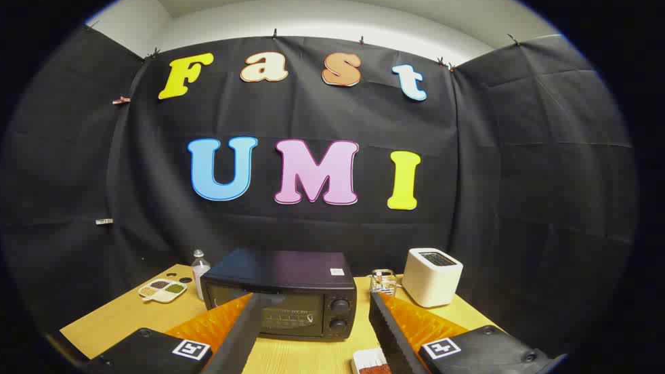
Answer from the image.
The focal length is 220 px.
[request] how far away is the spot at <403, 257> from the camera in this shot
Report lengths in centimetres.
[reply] 98.1cm
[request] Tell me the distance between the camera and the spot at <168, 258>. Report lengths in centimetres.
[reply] 75.3cm
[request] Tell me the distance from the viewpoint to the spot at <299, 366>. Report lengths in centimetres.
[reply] 29.0cm
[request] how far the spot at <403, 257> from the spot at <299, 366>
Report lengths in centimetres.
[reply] 80.0cm
